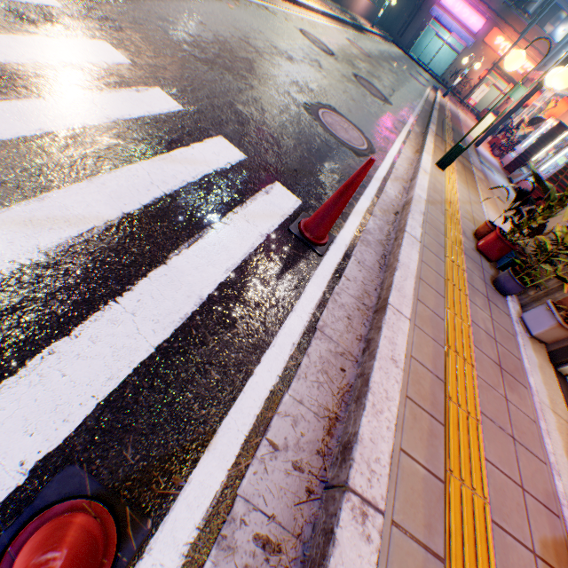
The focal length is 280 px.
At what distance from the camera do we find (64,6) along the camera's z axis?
281 centimetres

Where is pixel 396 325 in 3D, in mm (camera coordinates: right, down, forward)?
(864, 318, 2186)

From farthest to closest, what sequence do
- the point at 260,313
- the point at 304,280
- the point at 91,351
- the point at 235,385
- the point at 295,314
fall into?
the point at 304,280 → the point at 295,314 → the point at 260,313 → the point at 235,385 → the point at 91,351

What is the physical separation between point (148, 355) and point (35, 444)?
1.63 ft

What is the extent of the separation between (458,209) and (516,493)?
14.3 ft

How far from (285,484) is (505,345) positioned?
2743 mm

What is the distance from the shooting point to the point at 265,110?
3803 millimetres

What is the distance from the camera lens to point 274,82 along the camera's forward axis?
15.1 feet

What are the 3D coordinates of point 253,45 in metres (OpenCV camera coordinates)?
(-0.56, -4.33, 5.16)

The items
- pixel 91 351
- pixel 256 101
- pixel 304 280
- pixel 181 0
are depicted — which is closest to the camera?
pixel 91 351

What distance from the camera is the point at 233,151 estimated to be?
2.85m

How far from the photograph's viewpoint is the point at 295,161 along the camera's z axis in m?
3.39

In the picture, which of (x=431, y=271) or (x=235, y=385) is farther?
(x=431, y=271)

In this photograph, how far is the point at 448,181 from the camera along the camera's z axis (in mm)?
5746

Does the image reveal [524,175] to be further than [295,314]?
Yes

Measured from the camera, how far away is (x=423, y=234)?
3500 mm

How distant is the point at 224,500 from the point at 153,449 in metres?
0.38

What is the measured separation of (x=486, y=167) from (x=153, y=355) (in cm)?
1216

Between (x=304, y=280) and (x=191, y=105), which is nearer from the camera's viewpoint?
(x=304, y=280)

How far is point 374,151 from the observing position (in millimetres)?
5188

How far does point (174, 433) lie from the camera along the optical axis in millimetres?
1280

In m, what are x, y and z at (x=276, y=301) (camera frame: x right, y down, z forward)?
(-0.05, 0.12, 2.02)

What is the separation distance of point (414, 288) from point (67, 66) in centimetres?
353
